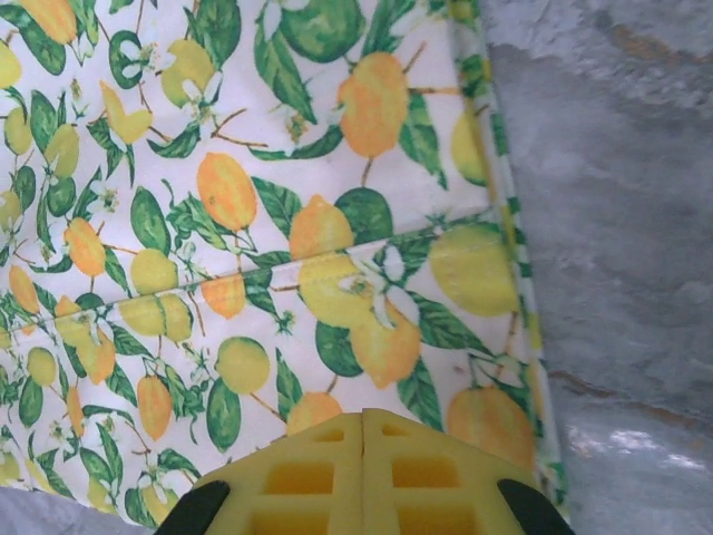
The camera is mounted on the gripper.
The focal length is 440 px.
Query: Range to the spot at (373, 298)?
1: 4.8 in 2: 2.4 in 3: 1.2 in
Result: 1: 4.8 in
Query: What's the camera depth reading for the flat floral cloth near (223, 167)?
1: 5.4 in 2: 3.7 in
Result: 1: 5.4 in
Query: Can you tell if the spot at (12, 383) is closer to the camera than the spot at (108, 74)?
1: No 2: Yes
Result: 1: No
Query: Pick the nearer of the spot at (12, 324) and the spot at (623, 210).
1: the spot at (623, 210) 2: the spot at (12, 324)
Result: 1: the spot at (623, 210)
Query: Along the viewing direction, how far away is the spot at (137, 291)?
1: 6.6 in 2: 10.2 in
Result: 1: 6.6 in
Query: Estimate the distance between the camera and the spot at (564, 513).
1: 2.2 in 2: 1.1 in 3: 8.3 in 4: 4.2 in
Result: 4: 4.2 in
Query: Say how far the spot at (137, 291) is from the flat floral cloth near (223, 167).
1: 4.7 in 2: 2.6 in
Result: 2: 2.6 in
Query: what's the real distance the spot at (12, 324) to the spot at (373, 298)
1: 13.4 in 2: 8.0 in
Result: 2: 8.0 in
